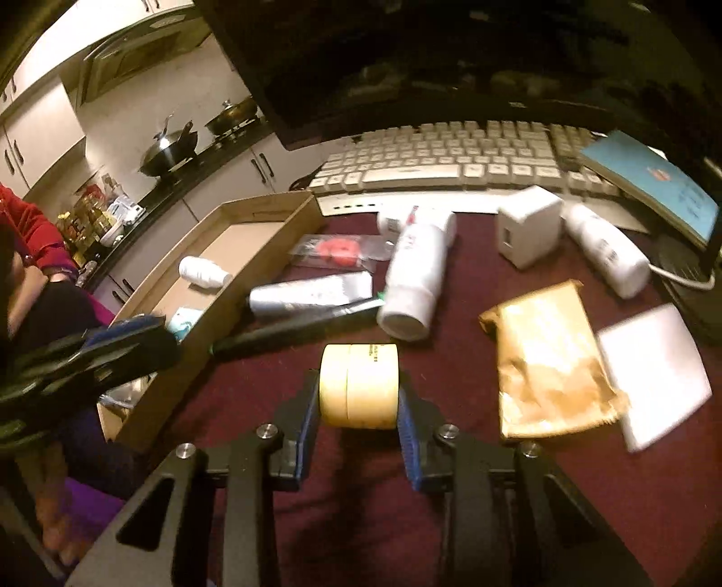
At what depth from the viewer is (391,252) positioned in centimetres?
20.4

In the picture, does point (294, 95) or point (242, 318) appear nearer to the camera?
point (242, 318)

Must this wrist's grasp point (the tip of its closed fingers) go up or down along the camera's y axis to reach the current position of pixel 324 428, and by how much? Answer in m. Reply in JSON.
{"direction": "down", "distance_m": 0.031}

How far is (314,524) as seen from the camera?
4.22 inches

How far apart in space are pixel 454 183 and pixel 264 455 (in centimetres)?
25.9

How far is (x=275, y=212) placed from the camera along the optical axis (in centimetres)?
31.9

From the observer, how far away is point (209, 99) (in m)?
1.10

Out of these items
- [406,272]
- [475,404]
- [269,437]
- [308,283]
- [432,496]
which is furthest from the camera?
[308,283]

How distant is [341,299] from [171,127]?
5.215ft

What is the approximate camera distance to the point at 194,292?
28.8 cm

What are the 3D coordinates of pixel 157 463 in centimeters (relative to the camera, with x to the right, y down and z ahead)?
(-15.9, 12.5, 15.1)

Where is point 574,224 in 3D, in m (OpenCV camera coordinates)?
(0.161, -0.061, 0.154)

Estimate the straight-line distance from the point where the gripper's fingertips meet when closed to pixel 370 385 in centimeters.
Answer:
2.3

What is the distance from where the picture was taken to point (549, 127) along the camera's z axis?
8.48 inches

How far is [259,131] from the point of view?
1036 millimetres

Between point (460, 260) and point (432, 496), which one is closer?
point (432, 496)

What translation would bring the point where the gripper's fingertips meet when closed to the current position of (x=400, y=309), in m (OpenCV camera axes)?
(0.021, -0.035, 0.017)

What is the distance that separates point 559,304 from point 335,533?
0.16 meters

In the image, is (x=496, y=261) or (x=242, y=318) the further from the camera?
(x=242, y=318)

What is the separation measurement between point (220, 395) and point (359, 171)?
10.51 inches

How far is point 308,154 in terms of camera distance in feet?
4.15

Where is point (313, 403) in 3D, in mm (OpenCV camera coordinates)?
(-16, 36, 96)

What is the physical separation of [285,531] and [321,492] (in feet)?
0.10

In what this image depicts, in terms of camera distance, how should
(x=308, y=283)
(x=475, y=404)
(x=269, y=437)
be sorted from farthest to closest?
(x=308, y=283), (x=475, y=404), (x=269, y=437)

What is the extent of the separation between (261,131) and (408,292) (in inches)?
49.76

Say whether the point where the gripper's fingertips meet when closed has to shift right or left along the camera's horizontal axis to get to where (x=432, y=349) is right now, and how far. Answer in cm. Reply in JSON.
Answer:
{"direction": "right", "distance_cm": 4.2}

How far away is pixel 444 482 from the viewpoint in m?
0.06
